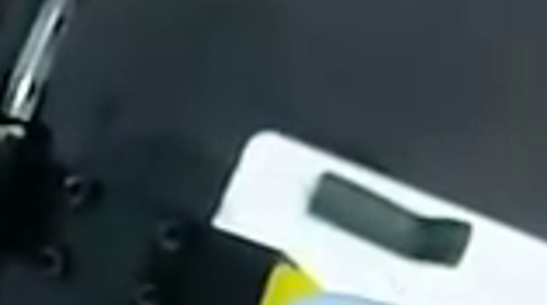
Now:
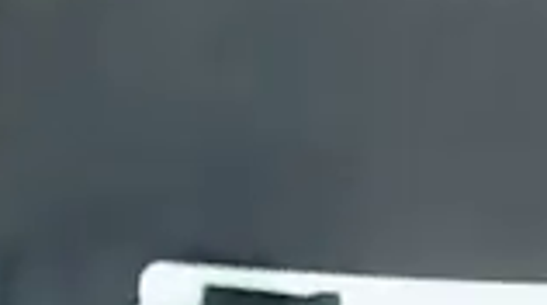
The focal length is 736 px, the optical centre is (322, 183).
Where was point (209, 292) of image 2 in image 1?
[325, 181]
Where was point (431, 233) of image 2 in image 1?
out of view
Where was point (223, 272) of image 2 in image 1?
[341, 164]
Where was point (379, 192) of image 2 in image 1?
[518, 137]
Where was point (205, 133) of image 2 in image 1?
[358, 18]
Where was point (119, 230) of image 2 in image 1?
[235, 88]
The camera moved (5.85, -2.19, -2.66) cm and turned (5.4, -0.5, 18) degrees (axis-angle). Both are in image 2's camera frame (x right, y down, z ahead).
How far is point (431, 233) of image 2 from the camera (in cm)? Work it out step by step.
Match in image 1: out of view, so can't triangulate
Depth ≈ 34.5 cm
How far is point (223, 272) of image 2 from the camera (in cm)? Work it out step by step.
Match in image 1: (341, 164)
Lens distortion: small
Without the rotation = (341, 164) rotated by (-5.4, 0.5, -18) degrees = (351, 226)
Disparity in x = 351 - 223 = 128 px
Pixels from centre = 351 - 322 = 29 px
Depth = (focal length · move right - pixels from centre · move ahead) / disparity = (736 · 5.85 - 29 · (-2.66)) / 128 = (4305.6 - (-77.14)) / 128 = 4382.74 / 128 = 34.2 cm
